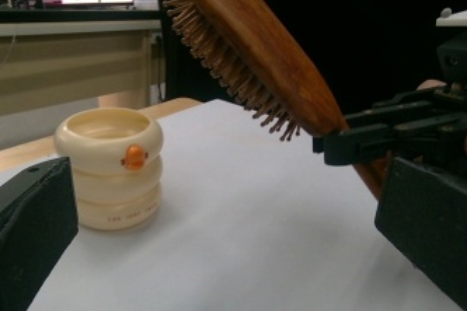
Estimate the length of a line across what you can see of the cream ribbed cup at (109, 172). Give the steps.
True size ~ 12.8 cm
Edge pixels: (109, 107), (109, 230)
Size in the image = 230 - 107 = 123 px
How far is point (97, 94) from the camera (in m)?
1.750
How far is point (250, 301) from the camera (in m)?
0.242
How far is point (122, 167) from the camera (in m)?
0.263
